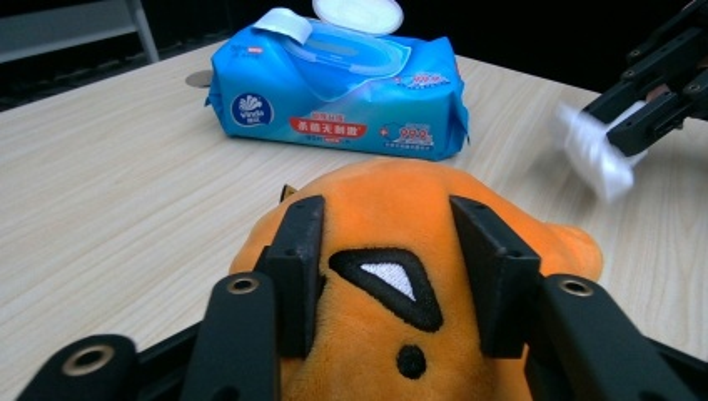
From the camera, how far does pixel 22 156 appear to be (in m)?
0.29

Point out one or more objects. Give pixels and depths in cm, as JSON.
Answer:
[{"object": "small round grey disc", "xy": [199, 79], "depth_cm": 39.9}]

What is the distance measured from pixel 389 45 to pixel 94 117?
0.28 meters

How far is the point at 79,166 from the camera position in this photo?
0.28 meters

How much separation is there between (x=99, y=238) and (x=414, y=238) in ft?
0.73

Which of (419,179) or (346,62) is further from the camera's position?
(346,62)

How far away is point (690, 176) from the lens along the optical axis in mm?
296

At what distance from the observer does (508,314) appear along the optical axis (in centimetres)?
7.3

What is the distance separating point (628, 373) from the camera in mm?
49

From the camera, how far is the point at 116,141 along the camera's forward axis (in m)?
0.31

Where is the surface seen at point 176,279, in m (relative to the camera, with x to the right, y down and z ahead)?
(-0.101, 0.045, 0.206)

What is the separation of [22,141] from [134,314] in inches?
8.88

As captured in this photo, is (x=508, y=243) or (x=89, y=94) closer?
(x=508, y=243)

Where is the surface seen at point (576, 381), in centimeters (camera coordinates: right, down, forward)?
(3.3, 2.6, 5.3)

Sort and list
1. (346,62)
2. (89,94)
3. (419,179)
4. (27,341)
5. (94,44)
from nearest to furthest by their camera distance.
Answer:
1. (419,179)
2. (27,341)
3. (346,62)
4. (89,94)
5. (94,44)

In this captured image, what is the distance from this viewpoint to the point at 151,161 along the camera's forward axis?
0.29m

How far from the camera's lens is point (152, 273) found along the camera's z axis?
8.21 inches

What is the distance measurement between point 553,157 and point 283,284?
306 millimetres
